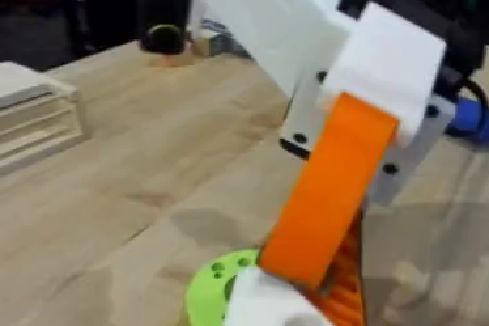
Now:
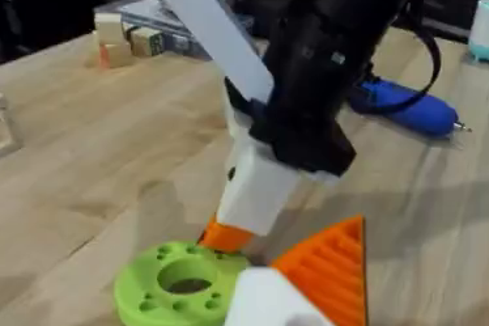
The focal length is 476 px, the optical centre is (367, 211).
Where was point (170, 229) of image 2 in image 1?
[222, 223]
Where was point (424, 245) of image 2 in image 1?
[464, 251]
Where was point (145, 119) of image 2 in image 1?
[201, 116]
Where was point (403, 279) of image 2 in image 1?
[441, 283]
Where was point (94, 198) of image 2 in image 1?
[152, 188]
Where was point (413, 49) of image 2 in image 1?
hidden
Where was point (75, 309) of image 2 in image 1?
[130, 291]
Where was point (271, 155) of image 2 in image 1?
hidden
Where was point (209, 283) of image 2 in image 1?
hidden
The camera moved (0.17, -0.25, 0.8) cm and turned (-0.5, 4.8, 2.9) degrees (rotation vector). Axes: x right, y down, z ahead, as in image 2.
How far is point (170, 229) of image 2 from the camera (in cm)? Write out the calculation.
Same point in image 1: (222, 223)
Lens distortion: small
Without the rotation = (222, 223) rotated by (0.5, -4.8, -2.9) degrees = (178, 228)
Parallax in x = 178 - 170 = 8 px, too small to triangulate
Depth by eye ≈ 40.5 cm
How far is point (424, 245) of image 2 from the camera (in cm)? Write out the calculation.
Same point in image 1: (464, 251)
Lens distortion: small
Without the rotation = (464, 251) rotated by (0.5, -4.8, -2.9) degrees = (425, 242)
Parallax in y = 242 - 245 = -3 px, too small to triangulate
Depth by eye ≈ 43.2 cm
